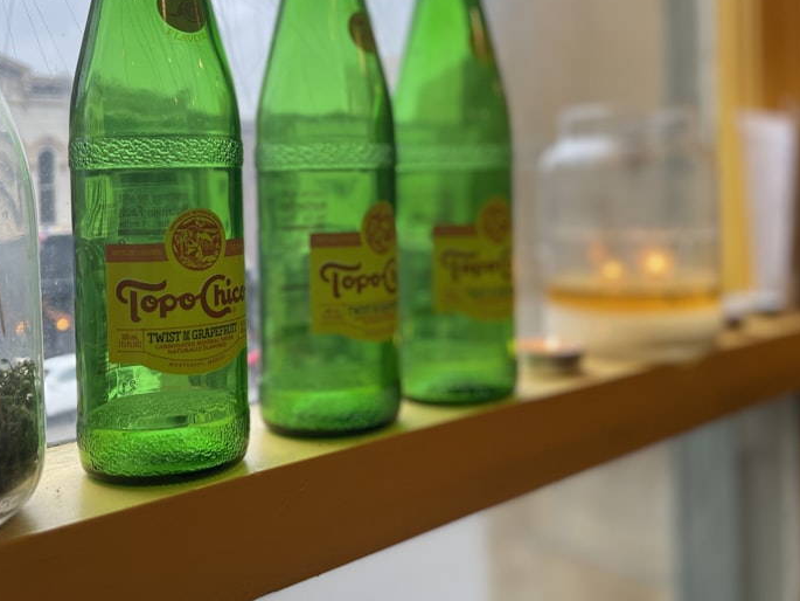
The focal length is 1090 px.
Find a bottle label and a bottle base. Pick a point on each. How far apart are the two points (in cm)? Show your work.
Bottle label: pixel (178, 298), depth: about 36.3 cm
Bottle base: pixel (162, 436), depth: about 37.0 cm
Offset in the image plane: about 4.8 cm
Depth offset = 37.0 - 36.3 = 0.7 cm
Total distance = sqrt(offset in the image plane^2 + depth offset^2) = sqrt(4.8^2 + 0.7^2) = 4.9 cm
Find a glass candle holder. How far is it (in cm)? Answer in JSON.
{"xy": [628, 235], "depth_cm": 67.9}
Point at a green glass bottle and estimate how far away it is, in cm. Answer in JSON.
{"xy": [158, 180], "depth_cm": 37.0}
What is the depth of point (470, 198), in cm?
49.3
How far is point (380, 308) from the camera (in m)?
0.43
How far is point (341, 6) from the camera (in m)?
0.45
